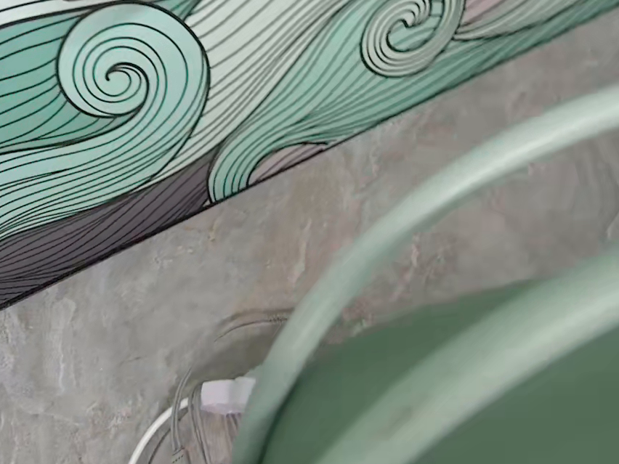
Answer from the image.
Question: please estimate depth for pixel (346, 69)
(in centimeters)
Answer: 54.5 centimeters

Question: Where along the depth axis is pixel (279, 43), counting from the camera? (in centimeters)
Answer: 49.2 centimeters

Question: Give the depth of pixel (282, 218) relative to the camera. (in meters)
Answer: 0.554 meters

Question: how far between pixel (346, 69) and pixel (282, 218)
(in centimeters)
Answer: 16.9 centimeters

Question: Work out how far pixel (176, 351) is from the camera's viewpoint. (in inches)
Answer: 19.9 inches

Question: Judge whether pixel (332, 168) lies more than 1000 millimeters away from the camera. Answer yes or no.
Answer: No

